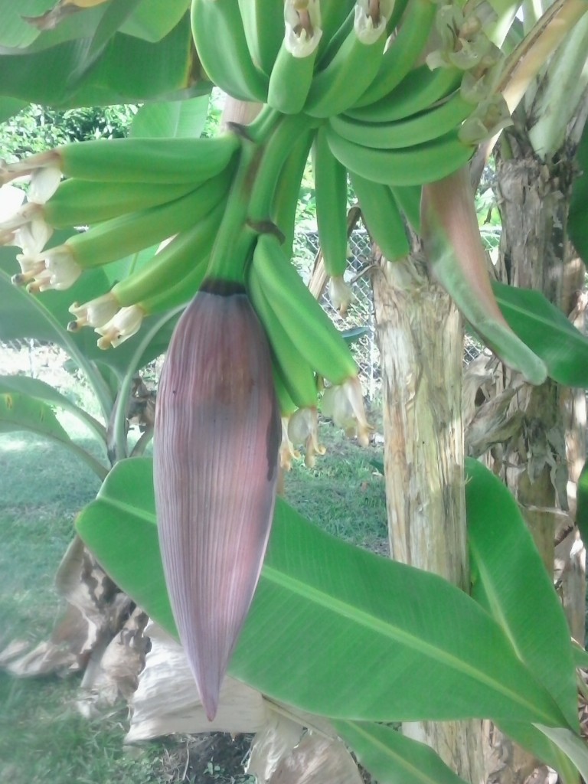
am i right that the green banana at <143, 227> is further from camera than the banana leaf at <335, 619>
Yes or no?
No
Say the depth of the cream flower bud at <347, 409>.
53.4 centimetres
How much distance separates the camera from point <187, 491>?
48.2 centimetres
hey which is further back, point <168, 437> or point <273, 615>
Point <273, 615>
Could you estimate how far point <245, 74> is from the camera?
59.0 centimetres
